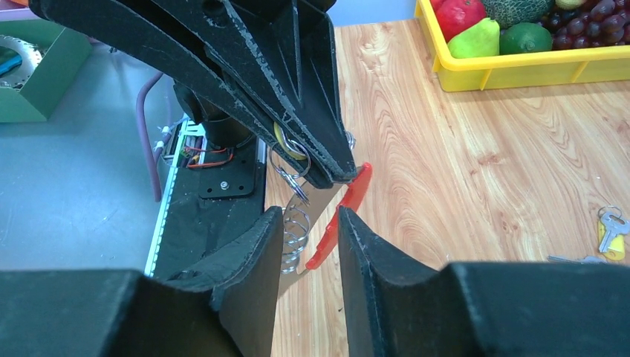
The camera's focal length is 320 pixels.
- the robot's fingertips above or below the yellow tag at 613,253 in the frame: above
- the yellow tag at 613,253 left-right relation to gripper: right
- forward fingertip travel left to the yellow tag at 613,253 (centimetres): 7
